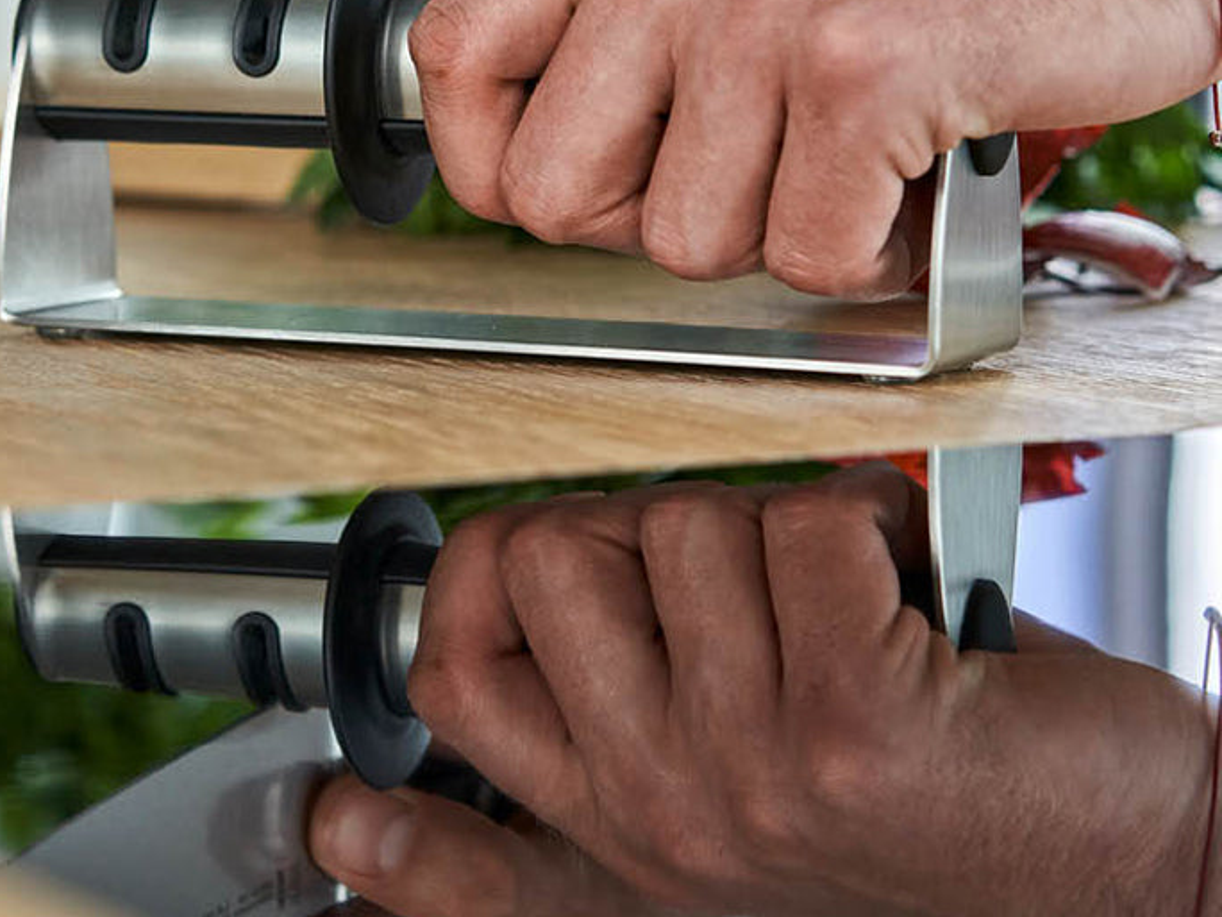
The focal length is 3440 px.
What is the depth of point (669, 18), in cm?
68.6
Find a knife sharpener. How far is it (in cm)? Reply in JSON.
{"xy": [385, 167], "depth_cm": 74.8}
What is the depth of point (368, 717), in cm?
51.7
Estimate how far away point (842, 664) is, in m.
0.531
